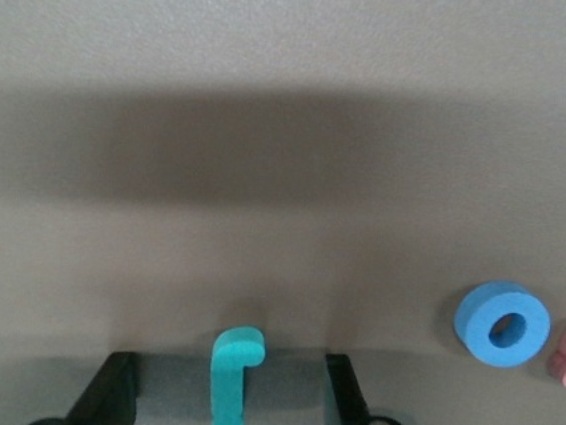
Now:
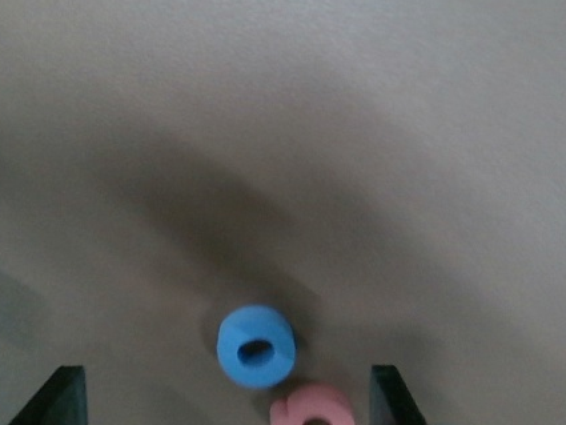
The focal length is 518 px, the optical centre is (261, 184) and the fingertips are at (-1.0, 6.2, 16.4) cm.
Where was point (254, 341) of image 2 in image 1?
[498, 321]
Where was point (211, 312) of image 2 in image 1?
[437, 320]
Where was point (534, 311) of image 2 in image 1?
out of view
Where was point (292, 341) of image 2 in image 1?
[535, 298]
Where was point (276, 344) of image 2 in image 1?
[520, 310]
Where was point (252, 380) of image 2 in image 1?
[519, 355]
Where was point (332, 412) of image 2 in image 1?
out of view
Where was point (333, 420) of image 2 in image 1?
out of view
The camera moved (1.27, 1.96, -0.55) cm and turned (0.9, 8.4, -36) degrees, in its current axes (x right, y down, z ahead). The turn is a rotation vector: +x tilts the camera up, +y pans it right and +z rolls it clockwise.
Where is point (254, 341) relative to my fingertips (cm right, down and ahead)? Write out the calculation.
Same point in image 1: (498, 321)
Lens distortion: small
With the camera's turn undone = (498, 321) rotated by (-0.9, -8.4, 36) degrees = (296, 411)
Shift in y = 411 − 341 = 70 px
Pixels from centre = 411 − 184 = 227 px
Depth = (focal length × move down − pixels from centre × move ahead) ÷ shift = (518 × 1.96 − 227 × (-0.55)) ÷ 70 = (1015.28 − (-124.85)) ÷ 70 = 1140.13 ÷ 70 = 16.3 cm
Right of the camera = (x − centre x) × depth ÷ focal length = (254 − 261) × 16.3 ÷ 518 = -0.2 cm
Down from the camera = (y − centre y) × depth ÷ focal length = (341 − 184) × 16.3 ÷ 518 = 4.9 cm
Offset = (right, down, depth) − fingertips = (-0.2, 4.9, 16.3) − (-1.0, 6.2, 16.4) = (0.8, -1.3, -0.1) cm
Between the fingers? maybe
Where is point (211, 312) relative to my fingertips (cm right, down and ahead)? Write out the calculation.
Same point in image 1: (437, 320)
Lens distortion: small
With the camera's turn undone = (437, 320) rotated by (-0.9, -8.4, 36) degrees = (249, 378)
Shift in y = 378 − 312 = 66 px
Pixels from centre = 378 − 184 = 194 px
Depth = (focal length × move down − pixels from centre × move ahead) ÷ shift = (518 × 1.96 − 194 × (-0.55)) ÷ 66 = (1015.28 − (-106.7)) ÷ 66 = 1121.98 ÷ 66 = 17.0 cm
Right of the camera = (x − centre x) × depth ÷ focal length = (211 − 261) × 17.0 ÷ 518 = -1.6 cm
Down from the camera = (y − centre y) × depth ÷ focal length = (312 − 184) × 17.0 ÷ 518 = 4.2 cm
Offset = (right, down, depth) − fingertips = (-1.6, 4.2, 17.0) − (-1.0, 6.2, 16.4) = (-0.6, -2.0, 0.6) cm
Between the fingers? no
